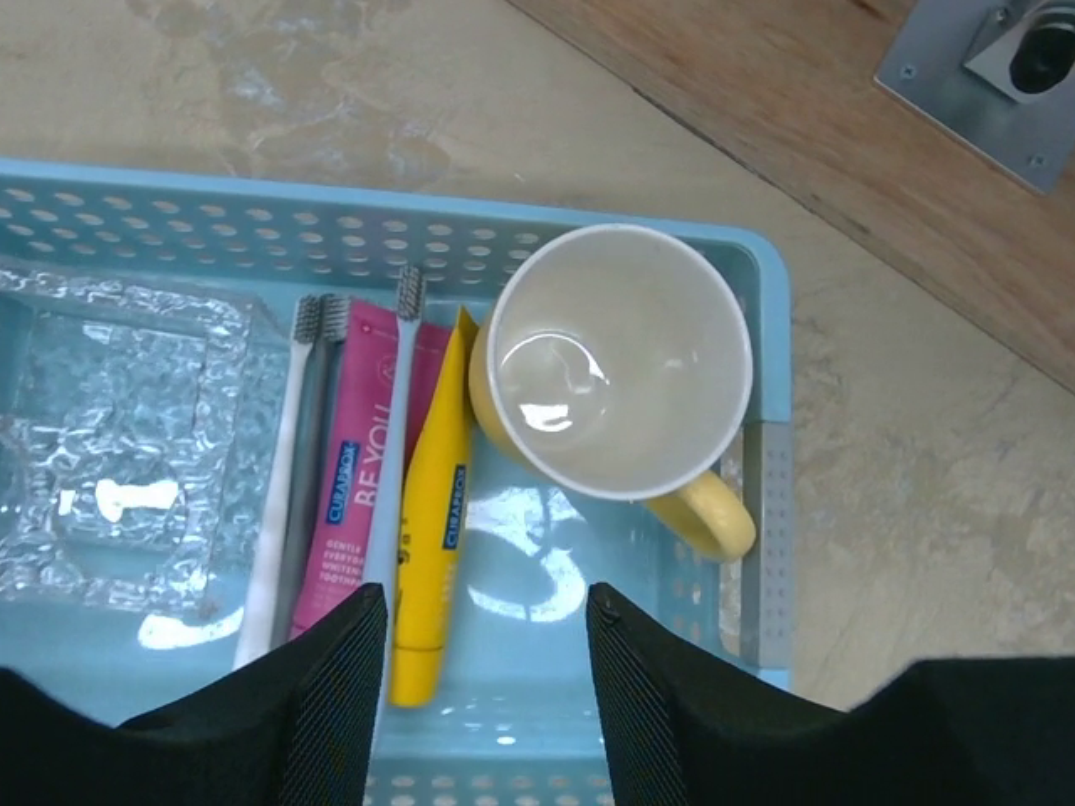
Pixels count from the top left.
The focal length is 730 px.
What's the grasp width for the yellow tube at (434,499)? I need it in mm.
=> 23 mm
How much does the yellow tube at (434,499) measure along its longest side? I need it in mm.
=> 137 mm
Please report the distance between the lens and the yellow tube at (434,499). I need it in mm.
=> 270 mm
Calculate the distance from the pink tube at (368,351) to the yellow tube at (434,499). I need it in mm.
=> 66 mm
